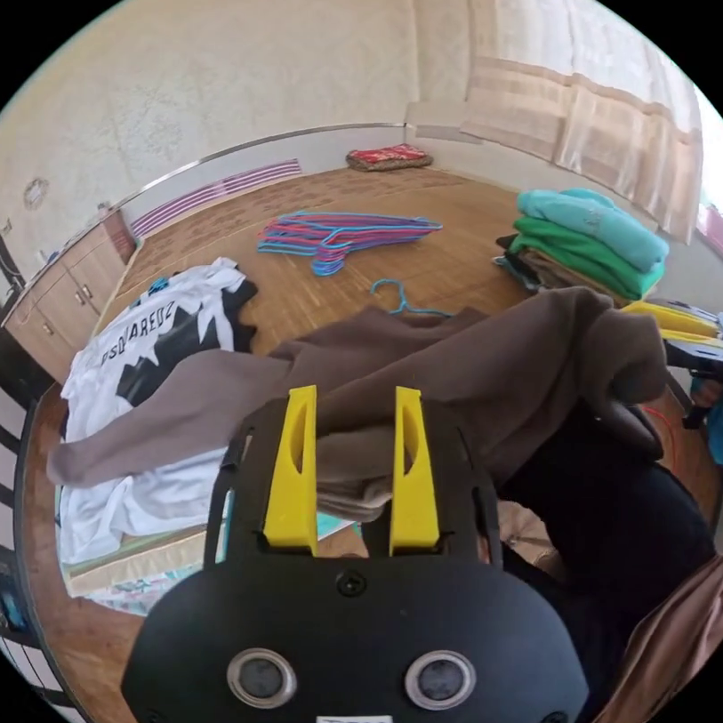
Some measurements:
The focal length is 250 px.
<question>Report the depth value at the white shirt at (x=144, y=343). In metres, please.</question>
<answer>0.512 metres</answer>
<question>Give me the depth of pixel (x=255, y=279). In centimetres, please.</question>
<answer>65.8 centimetres</answer>
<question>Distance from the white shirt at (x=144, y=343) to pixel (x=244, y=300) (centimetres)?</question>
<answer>30.2 centimetres</answer>
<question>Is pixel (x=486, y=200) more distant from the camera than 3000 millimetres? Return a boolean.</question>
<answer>False</answer>
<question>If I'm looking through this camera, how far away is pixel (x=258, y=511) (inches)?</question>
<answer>2.4 inches</answer>
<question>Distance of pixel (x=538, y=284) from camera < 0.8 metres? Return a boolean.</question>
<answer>True</answer>
